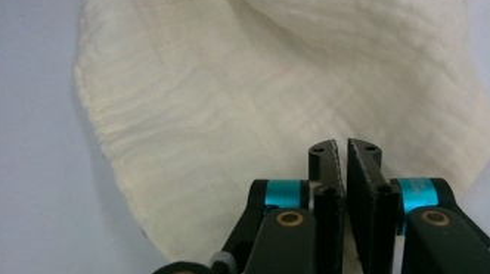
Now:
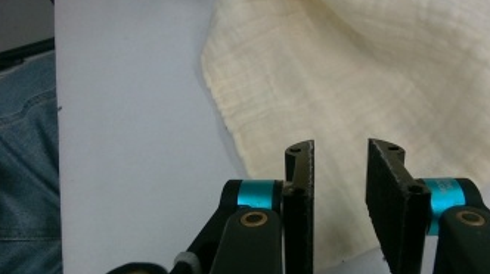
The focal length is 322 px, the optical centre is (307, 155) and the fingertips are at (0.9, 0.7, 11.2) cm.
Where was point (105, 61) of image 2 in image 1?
out of view
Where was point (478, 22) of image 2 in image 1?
[434, 9]
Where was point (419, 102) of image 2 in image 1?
[359, 111]
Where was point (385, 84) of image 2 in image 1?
[318, 90]
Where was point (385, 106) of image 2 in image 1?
[318, 118]
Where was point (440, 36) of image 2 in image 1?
[387, 28]
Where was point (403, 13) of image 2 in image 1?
[340, 1]
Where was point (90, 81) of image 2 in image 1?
out of view
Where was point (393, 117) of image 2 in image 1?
[326, 129]
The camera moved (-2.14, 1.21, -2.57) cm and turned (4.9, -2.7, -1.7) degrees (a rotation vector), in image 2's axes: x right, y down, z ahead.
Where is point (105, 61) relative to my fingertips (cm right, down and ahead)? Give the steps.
Same point in image 1: out of view, so can't triangulate
Estimated depth ~ 19.5 cm
Right of the camera ~ -12.4 cm
Down from the camera ~ -5.8 cm
Offset = (right, down, depth) - fingertips = (-12.4, -5.8, 19.5) - (0.9, 0.7, 11.2) = (-13.3, -6.5, 8.3) cm
Between the fingers? no
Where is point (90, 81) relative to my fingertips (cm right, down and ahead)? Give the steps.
Same point in image 1: out of view, so can't triangulate
Estimated depth ~ 18.7 cm
Right of the camera ~ -12.8 cm
Down from the camera ~ -4.4 cm
Offset = (right, down, depth) - fingertips = (-12.8, -4.4, 18.7) - (0.9, 0.7, 11.2) = (-13.7, -5.1, 7.5) cm
Between the fingers? no
